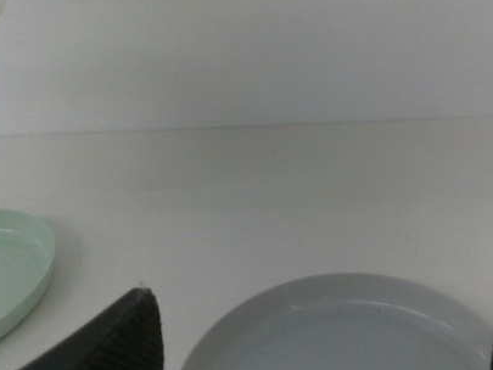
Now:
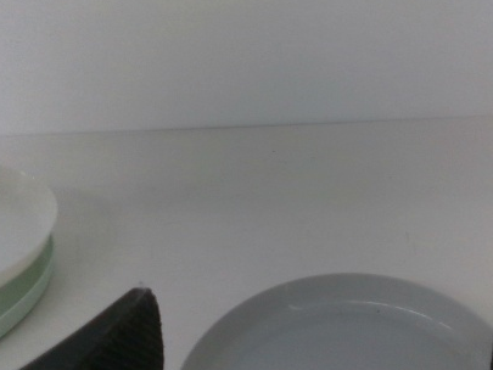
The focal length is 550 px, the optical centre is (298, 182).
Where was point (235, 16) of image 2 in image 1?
[235, 16]
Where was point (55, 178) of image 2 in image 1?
[54, 178]
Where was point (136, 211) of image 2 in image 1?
[136, 211]
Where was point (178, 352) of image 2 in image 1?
[178, 352]
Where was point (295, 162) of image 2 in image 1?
[295, 162]
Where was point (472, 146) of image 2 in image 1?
[473, 146]
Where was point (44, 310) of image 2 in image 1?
[43, 311]
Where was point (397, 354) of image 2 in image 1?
[398, 354]
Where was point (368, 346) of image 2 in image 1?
[368, 346]
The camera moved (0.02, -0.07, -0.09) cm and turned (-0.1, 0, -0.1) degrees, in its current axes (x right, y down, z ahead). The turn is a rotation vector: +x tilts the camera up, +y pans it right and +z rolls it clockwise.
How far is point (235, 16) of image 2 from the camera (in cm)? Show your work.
In image 1: (235, 16)
Lens distortion: small
Corrected for the turn = (235, 16) rotated by (0.1, 0, 0.1) degrees = (235, 15)
Parallax in y = 15 - 16 = -1 px, too small to triangulate
Depth ≈ 58.7 cm
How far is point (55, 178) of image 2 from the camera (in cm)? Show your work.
In image 1: (54, 178)
Lens distortion: small
Corrected for the turn = (54, 178) rotated by (0.1, 0, 0.1) degrees = (54, 177)
Parallax in x = 54 - 55 = -1 px, too small to triangulate
Depth ≈ 53.6 cm
